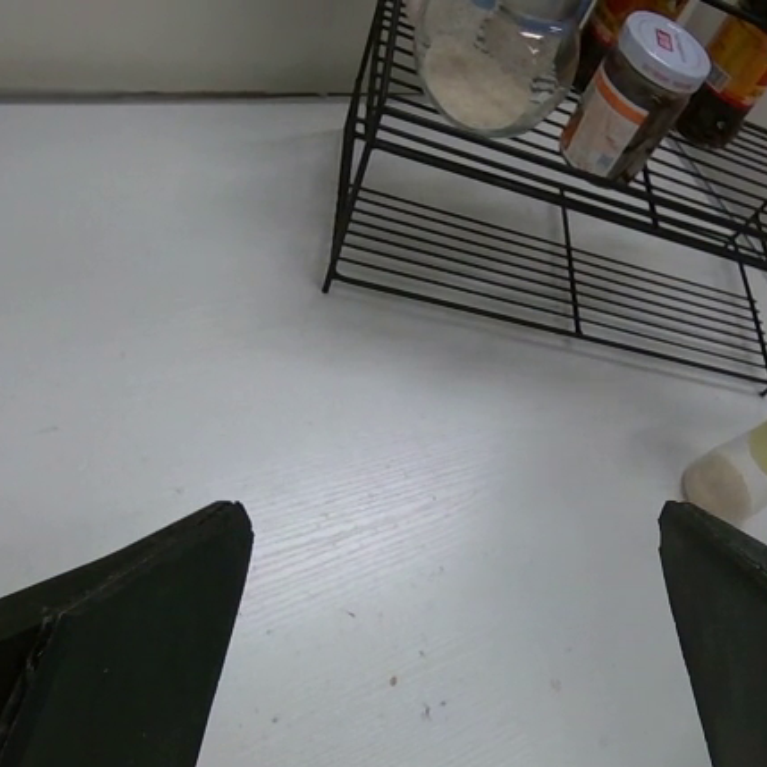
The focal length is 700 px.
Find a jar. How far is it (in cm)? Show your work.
Pixel: (632, 102)
Opposite edges: (593, 76), (673, 123)
Apparent size = sqrt((673 - 593)**2 + (123 - 76)**2) = 93 px
Real size ~ 5.9 cm
Distance from the camera = focal length * real size / apparent size = 700 * 5.9 / 93 = 44.4 cm
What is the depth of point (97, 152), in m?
0.512
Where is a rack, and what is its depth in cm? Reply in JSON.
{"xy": [605, 299], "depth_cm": 64.8}
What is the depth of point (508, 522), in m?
0.493
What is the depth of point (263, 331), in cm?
49.1
